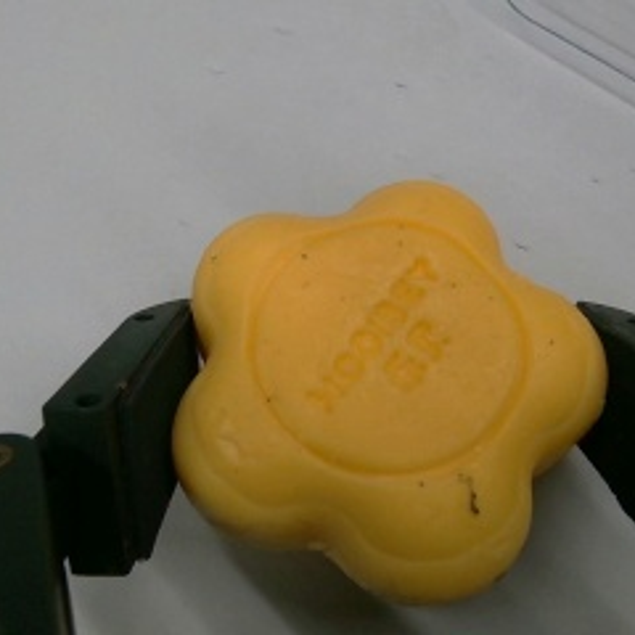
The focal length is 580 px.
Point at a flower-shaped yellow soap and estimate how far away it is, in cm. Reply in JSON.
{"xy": [398, 387], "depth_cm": 7.1}
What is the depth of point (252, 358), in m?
0.07
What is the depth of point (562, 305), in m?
0.08
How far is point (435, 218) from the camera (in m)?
0.08
